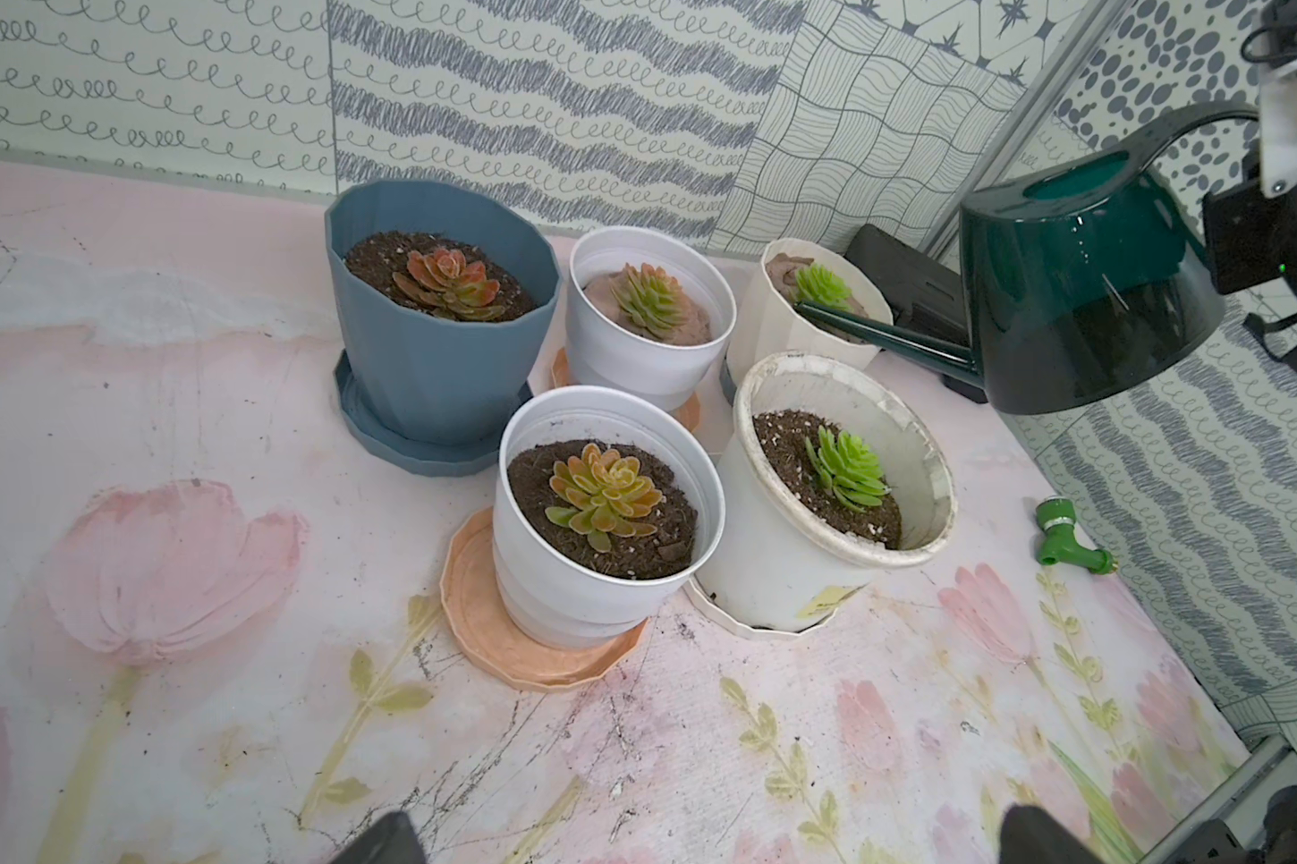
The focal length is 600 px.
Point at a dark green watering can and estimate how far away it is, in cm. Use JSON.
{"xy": [1095, 301], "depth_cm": 41.9}
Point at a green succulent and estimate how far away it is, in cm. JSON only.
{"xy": [844, 461], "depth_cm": 41.5}
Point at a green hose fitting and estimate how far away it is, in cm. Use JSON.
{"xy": [1054, 513], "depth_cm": 68.8}
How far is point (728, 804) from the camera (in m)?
0.38
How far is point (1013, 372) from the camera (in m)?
0.48
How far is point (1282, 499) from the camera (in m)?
0.64
